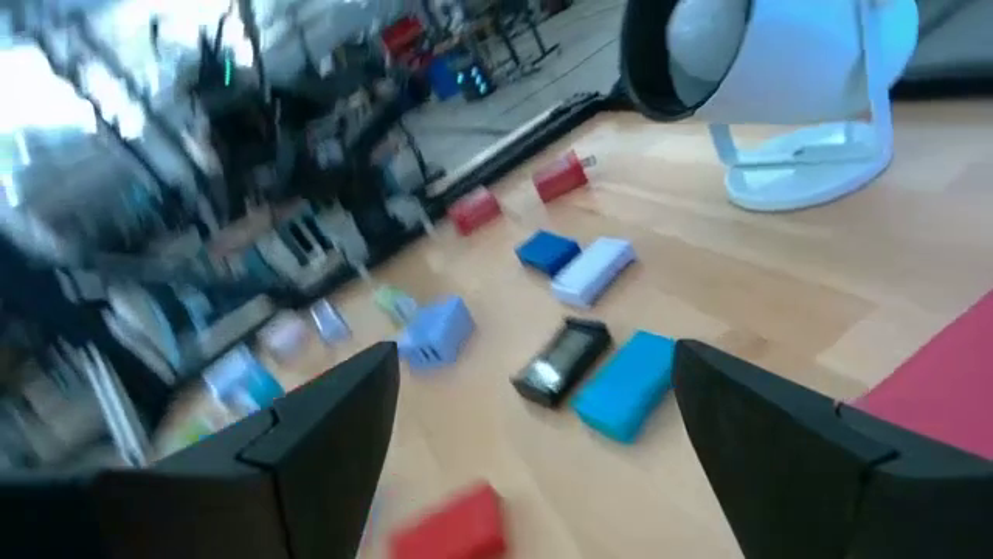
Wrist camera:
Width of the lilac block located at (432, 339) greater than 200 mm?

no

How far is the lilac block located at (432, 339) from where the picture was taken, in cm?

about 39.4 cm

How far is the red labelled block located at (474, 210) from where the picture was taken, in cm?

about 60.8 cm

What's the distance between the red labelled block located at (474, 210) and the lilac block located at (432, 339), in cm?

about 25.1 cm

